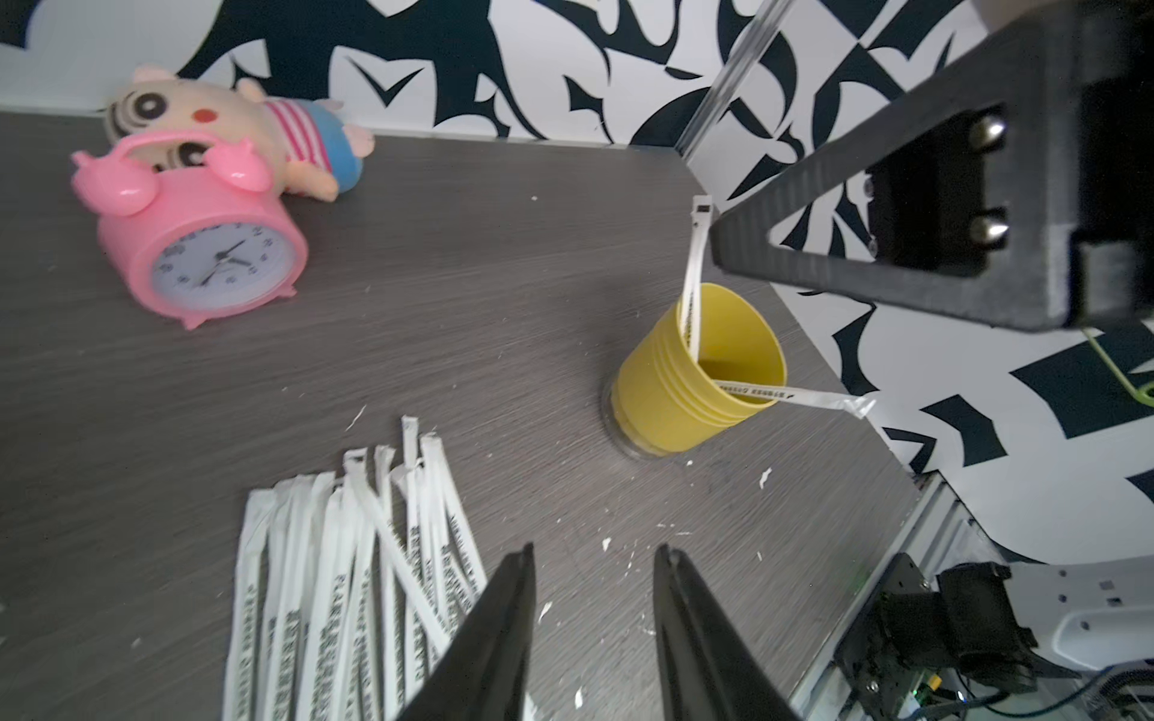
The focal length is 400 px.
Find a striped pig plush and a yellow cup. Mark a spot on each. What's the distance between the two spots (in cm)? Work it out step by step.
Striped pig plush: at (314, 148), depth ≈ 36.2 cm
Yellow cup: at (667, 407), depth ≈ 35.0 cm
Difference in the image plane ≈ 38.3 cm
Depth difference = 36.2 - 35.0 = 1.2 cm
Total distance = √(difference in the image plane² + depth difference²) = √(38.3² + 1.2²) = 38.3 cm
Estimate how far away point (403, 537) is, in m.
0.309
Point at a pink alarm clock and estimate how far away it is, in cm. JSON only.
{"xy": [202, 241], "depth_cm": 27.4}
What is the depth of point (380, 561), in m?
0.296
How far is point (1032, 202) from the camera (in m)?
0.093
